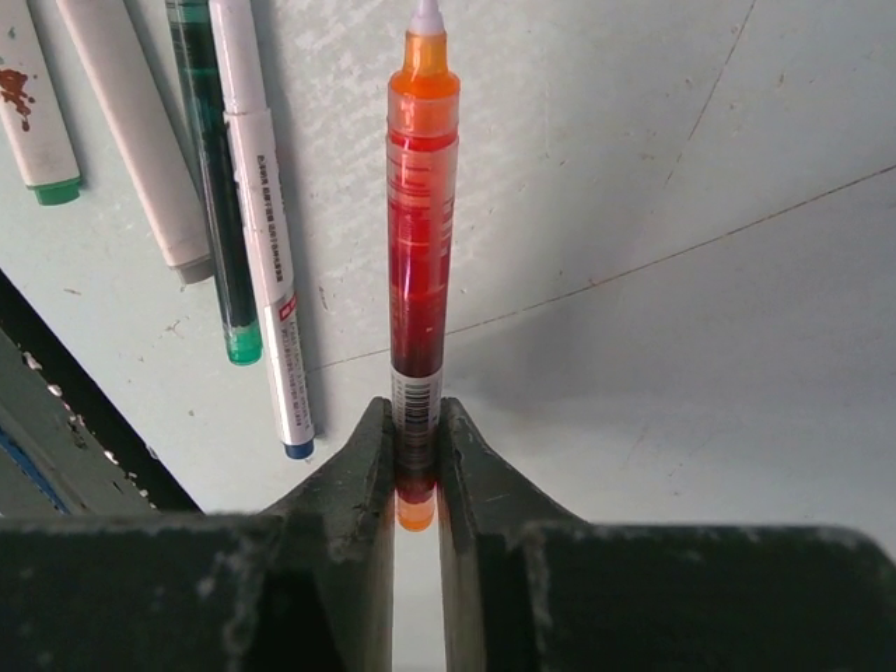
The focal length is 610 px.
whats the distance gripper tips -> the white pen at 247,112
Report lengths in cm. Just the number. 7.8
sideways offset the green cap at 53,195 vs gripper
Report lengths in cm. 9.7 to the left
depth of the orange pen at 424,84
Report lengths in cm. Just the number. 8.1
